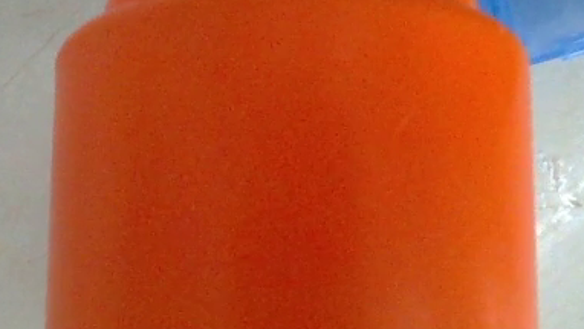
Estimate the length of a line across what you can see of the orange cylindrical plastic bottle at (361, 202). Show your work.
True span ≈ 5.3 cm
Opposite edges: (54, 202), (532, 202)
Span in the image = 532 − 54 = 478 px
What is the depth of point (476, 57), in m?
0.062
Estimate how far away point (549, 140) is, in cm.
13.6
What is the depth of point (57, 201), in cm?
6.6
